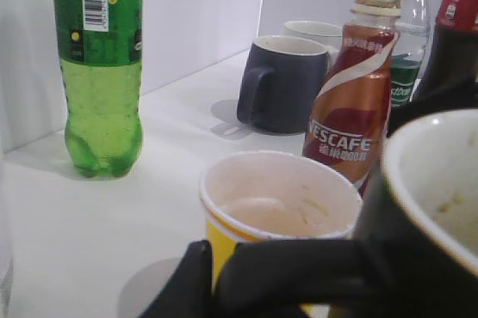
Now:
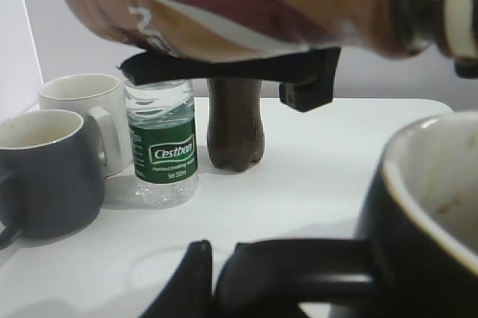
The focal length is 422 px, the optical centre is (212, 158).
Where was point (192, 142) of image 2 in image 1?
[411, 87]
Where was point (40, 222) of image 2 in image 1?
[275, 115]
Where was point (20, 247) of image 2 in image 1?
[254, 131]
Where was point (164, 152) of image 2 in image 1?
hidden
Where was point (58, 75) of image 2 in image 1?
[272, 29]
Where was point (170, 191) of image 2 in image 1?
hidden
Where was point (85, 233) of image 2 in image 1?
[300, 137]
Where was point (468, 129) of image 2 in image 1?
moved
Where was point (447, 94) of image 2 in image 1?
out of view
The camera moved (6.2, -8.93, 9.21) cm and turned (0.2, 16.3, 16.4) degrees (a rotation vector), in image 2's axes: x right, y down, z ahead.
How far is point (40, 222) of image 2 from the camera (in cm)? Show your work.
In image 1: (275, 115)
Lens distortion: small
Without the rotation = (275, 115) rotated by (-0.2, -16.3, -16.4) degrees = (141, 118)
Disparity in y = 118 − 222 = -104 px
Pixels from centre = 118 − 158 = -40 px
Depth = (focal length × move down − pixels from centre × move ahead) / disparity = (422 × (-8.93) − (-40) × 9.21) / (-104) = (-3768.46 − (-368.4)) / (-104) = -3400.06 / (-104) = 32.7 cm
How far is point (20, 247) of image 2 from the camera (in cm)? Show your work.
In image 1: (254, 131)
Lens distortion: small
Without the rotation = (254, 131) rotated by (-0.2, -16.3, -16.4) degrees = (125, 139)
Disparity in y = 139 − 247 = -108 px
Pixels from centre = 139 − 158 = -19 px
Depth = (focal length × move down − pixels from centre × move ahead) / disparity = (422 × (-8.93) − (-19) × 9.21) / (-108) = (-3768.46 − (-174.99)) / (-108) = -3593.47 / (-108) = 33.3 cm
